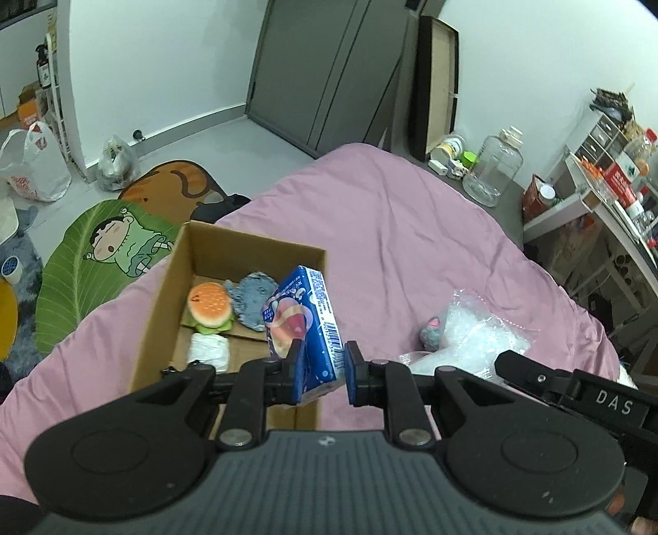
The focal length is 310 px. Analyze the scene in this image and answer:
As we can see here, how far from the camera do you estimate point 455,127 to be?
3.154 feet

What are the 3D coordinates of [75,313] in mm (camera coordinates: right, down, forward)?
(-725, 113, 660)

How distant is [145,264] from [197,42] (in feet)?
3.065

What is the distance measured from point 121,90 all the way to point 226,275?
105.7 centimetres

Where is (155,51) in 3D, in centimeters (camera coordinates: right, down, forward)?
(-65.1, -85.2, 79.5)

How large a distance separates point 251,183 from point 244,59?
690 millimetres

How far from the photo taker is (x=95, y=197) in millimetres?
905

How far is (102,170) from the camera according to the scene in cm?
86.9

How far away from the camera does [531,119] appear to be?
0.769 meters

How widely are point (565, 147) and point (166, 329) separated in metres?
1.175

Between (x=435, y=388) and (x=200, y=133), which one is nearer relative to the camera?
(x=435, y=388)

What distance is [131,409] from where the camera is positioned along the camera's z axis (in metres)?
0.061

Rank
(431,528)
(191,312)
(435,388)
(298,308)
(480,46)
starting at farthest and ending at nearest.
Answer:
(480,46) → (191,312) → (298,308) → (435,388) → (431,528)

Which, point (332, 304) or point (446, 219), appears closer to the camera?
point (332, 304)

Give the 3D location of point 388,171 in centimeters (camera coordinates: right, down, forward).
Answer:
(12.8, -21.1, 59.4)

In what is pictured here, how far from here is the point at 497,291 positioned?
1.624 ft

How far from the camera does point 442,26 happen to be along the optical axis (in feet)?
2.057

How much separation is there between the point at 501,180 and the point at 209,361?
30.77 inches

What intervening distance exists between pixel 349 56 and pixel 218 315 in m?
1.187

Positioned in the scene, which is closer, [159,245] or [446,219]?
[446,219]

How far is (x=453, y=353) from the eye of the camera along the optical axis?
0.599ft

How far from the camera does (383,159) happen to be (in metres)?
0.623

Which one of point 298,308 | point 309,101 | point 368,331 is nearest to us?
point 298,308
